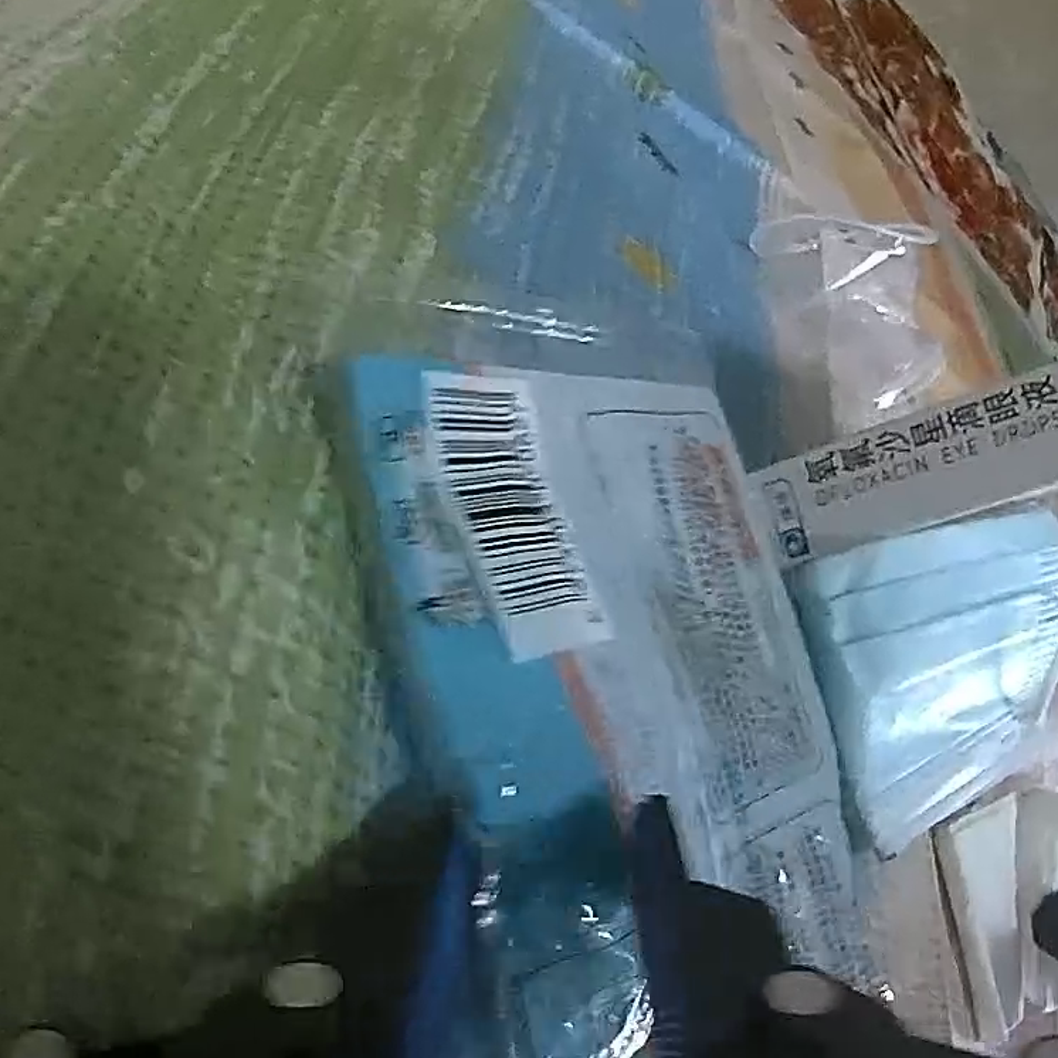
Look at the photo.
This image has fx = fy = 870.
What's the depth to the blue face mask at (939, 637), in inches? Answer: I'd estimate 7.1 inches.
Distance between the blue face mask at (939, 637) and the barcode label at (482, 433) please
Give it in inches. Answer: The distance is about 4.4 inches.
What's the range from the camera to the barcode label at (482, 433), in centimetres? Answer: Close to 13.1 centimetres.
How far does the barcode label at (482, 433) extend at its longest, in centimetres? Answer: It's 4.6 centimetres long.
